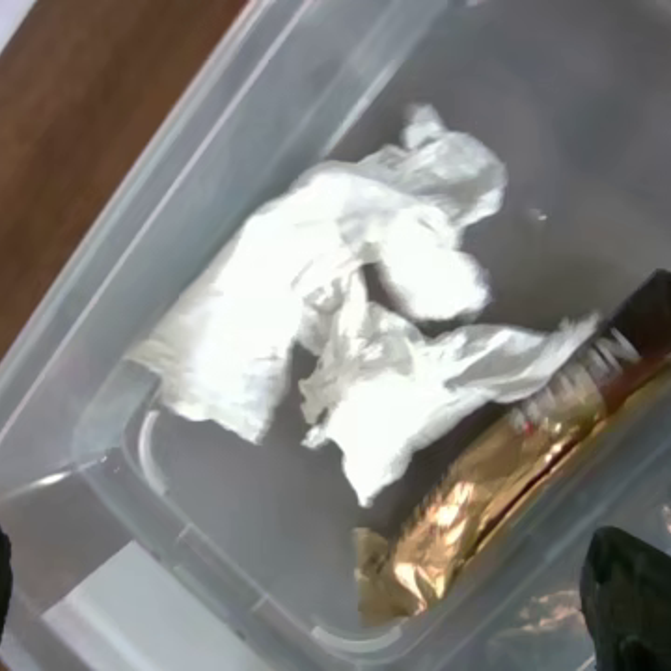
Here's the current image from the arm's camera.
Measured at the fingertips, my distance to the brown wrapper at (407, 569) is 13.9 centimetres.
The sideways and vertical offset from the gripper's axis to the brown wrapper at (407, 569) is 4.1 centimetres right and 9.7 centimetres down.
